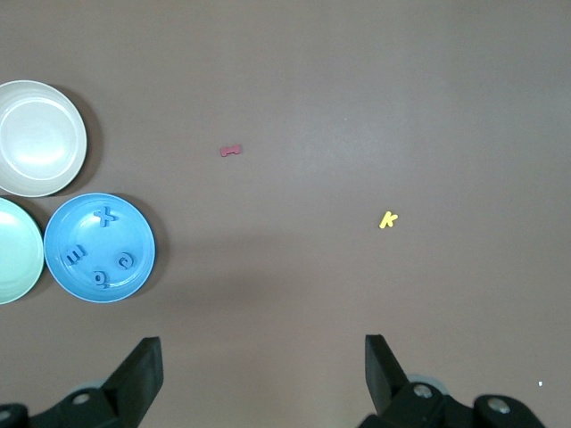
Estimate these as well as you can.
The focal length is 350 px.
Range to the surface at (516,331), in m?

Estimated at 0.642m.

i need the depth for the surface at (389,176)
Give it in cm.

That's 61.5cm.

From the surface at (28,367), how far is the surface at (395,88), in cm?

I'd say 85.5cm.

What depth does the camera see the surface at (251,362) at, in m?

Estimated at 0.651m.

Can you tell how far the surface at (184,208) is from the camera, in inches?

About 24.5in.

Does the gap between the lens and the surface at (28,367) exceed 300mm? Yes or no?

Yes

